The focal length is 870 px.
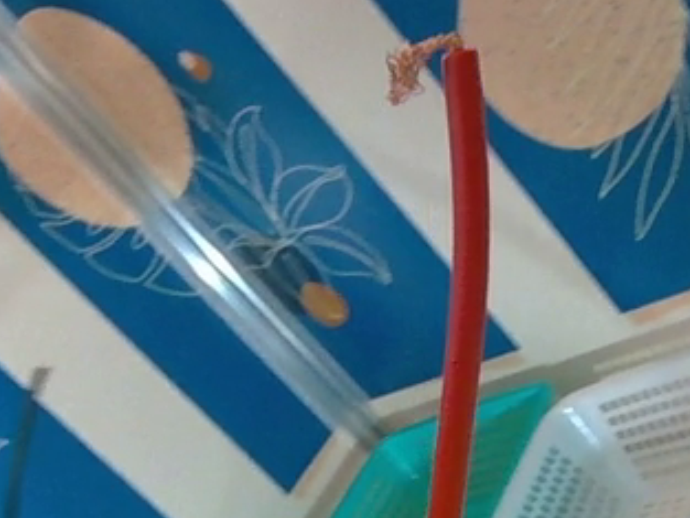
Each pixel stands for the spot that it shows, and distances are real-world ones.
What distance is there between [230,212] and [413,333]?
0.764 ft

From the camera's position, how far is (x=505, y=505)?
659 mm

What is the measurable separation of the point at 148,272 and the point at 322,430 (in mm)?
269

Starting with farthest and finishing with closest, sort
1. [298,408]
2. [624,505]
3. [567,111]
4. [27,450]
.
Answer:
[298,408] > [27,450] > [624,505] > [567,111]

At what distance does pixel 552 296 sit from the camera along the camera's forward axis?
0.766 meters

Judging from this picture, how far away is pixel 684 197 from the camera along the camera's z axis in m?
0.632

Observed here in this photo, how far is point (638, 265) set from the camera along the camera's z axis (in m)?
0.693

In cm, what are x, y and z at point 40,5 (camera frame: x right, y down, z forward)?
(-29.5, -24.7, 89.1)

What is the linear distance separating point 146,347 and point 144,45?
30.5 cm

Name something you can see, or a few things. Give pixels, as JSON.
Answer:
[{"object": "red cable", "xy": [459, 309]}]

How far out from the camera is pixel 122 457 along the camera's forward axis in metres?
0.875

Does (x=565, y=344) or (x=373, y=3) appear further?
(x=565, y=344)

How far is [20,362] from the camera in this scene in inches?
33.58

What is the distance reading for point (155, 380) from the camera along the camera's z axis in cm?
92.2

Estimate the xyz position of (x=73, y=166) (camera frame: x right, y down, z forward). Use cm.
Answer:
(-28.4, -9.6, 95.0)

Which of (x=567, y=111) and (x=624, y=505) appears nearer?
(x=567, y=111)

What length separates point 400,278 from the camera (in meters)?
0.860

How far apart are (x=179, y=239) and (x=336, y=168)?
0.784 ft
